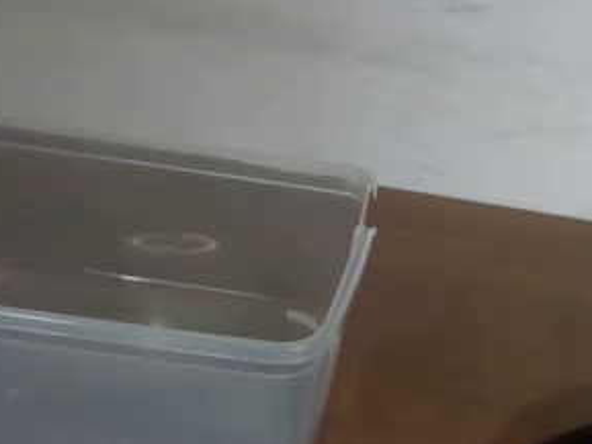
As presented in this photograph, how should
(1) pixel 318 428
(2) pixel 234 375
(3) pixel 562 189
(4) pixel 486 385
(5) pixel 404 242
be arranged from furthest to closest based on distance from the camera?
(3) pixel 562 189 > (5) pixel 404 242 > (4) pixel 486 385 > (1) pixel 318 428 > (2) pixel 234 375

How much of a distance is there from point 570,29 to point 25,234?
0.43m

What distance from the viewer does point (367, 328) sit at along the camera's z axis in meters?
0.42

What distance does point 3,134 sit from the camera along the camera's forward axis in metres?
0.44

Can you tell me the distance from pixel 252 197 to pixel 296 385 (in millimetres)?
178

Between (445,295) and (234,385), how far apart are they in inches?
9.82

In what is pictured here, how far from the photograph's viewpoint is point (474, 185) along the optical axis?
0.60 m

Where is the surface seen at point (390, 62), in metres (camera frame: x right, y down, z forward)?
(0.083, -0.138, 0.581)

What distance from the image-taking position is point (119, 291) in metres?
0.45

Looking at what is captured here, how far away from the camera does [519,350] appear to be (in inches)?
15.97

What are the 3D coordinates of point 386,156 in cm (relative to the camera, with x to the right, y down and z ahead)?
(8.5, -6.0, 61.8)

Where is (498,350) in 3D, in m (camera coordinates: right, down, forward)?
(0.129, 0.082, 0.405)

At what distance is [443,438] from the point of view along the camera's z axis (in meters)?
0.34

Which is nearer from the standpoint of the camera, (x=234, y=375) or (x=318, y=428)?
(x=234, y=375)

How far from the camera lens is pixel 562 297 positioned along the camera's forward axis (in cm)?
46.6

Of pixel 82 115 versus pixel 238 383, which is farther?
pixel 82 115

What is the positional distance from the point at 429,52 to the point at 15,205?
0.34m

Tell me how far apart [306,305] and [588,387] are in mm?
185

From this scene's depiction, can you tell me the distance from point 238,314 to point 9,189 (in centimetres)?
16.0

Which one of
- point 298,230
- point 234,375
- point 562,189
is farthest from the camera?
point 562,189

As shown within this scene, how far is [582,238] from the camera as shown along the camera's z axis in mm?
553

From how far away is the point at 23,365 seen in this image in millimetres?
268

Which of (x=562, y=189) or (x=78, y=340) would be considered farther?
(x=562, y=189)
